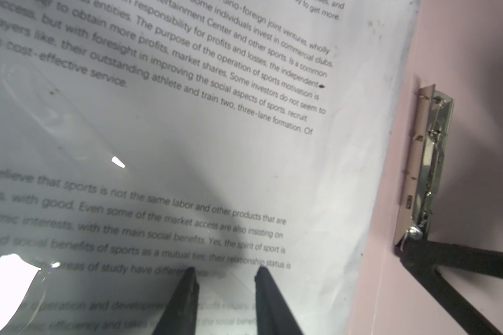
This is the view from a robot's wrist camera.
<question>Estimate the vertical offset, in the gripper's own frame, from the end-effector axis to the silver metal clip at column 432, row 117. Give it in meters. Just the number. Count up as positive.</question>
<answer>0.04</answer>
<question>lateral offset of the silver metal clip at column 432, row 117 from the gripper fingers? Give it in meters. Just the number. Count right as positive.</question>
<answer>0.14</answer>
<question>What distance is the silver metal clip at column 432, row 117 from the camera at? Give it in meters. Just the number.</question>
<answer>0.15</answer>
